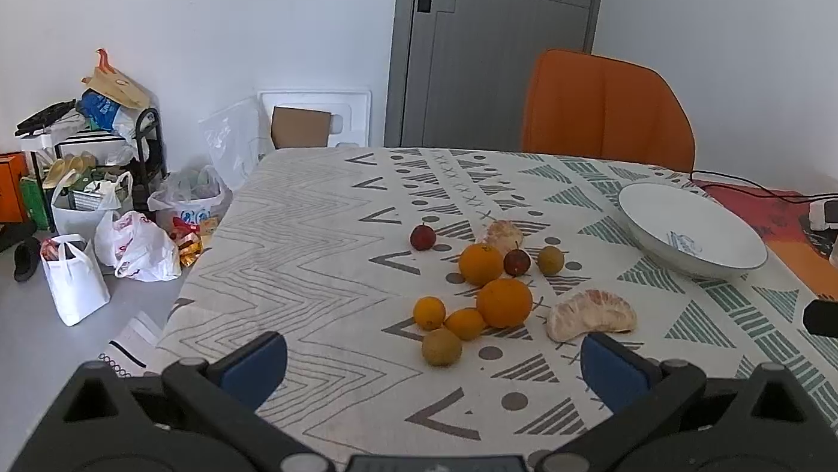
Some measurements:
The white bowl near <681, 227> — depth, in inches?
20.7 inches.
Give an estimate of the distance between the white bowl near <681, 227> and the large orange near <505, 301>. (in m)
0.338 metres.
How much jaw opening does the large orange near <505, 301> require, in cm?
4.3 centimetres.
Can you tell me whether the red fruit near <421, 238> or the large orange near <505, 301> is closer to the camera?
The large orange.
